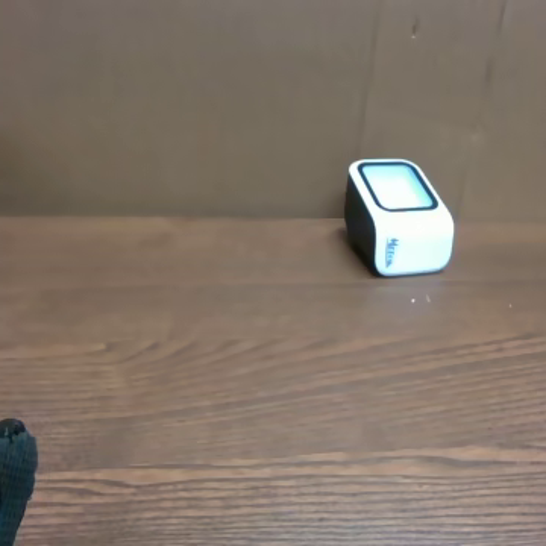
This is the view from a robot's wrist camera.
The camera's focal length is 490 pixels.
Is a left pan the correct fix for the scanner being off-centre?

No.

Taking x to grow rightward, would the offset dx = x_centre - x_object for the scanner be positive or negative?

Negative.

